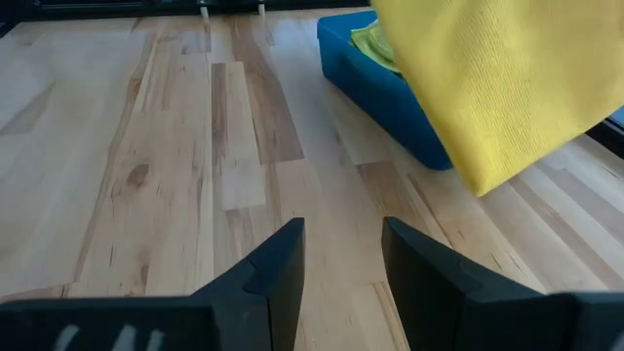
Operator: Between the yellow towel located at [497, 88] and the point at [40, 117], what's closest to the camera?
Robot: yellow towel located at [497, 88]
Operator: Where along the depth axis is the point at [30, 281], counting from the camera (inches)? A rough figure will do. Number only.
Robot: 8
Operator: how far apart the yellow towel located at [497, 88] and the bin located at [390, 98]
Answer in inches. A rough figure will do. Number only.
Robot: 5
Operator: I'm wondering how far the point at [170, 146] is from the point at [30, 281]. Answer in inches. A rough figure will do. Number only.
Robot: 6
